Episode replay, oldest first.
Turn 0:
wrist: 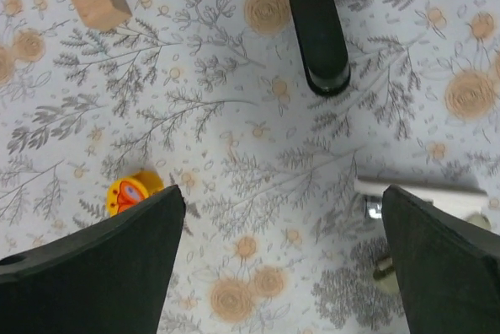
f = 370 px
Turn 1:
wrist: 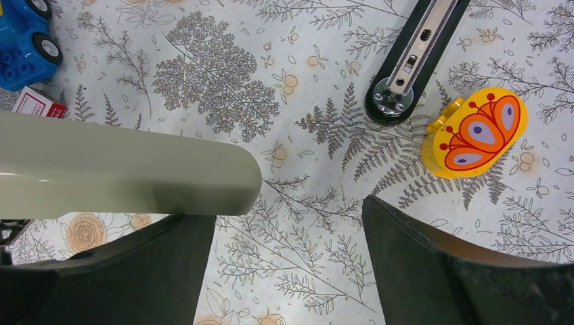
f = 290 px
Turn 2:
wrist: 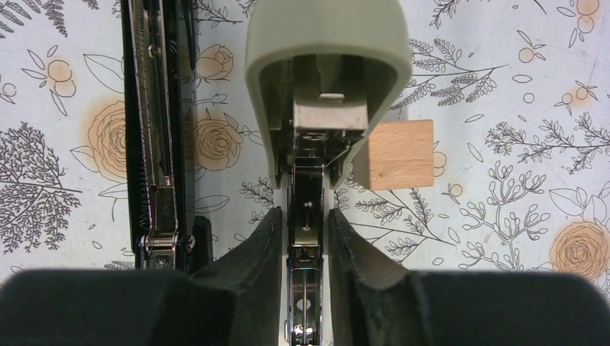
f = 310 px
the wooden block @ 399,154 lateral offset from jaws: 4.1 centimetres to the right
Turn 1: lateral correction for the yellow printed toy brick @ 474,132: Right
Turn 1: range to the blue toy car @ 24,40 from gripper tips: 28.0 centimetres
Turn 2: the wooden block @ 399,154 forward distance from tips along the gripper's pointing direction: 1.2 centimetres
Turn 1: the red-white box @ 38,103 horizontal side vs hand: Left
